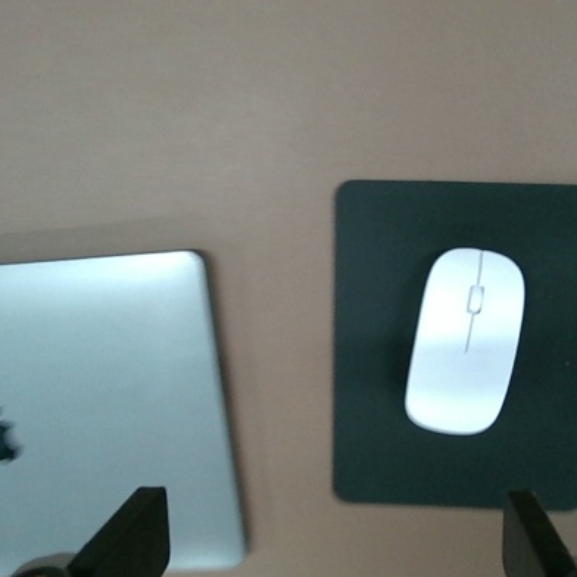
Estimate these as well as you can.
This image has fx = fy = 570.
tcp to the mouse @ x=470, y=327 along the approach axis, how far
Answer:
Still 16.0 cm.
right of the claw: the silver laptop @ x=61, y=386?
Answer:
no
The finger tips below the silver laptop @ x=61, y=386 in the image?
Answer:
Yes.
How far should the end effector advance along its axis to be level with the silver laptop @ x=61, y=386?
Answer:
Estimated 19.0 cm.
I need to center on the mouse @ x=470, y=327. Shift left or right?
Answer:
Should be right.
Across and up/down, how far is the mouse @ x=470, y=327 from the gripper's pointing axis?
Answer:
It's 6.6 cm to the right and 3.5 cm up.
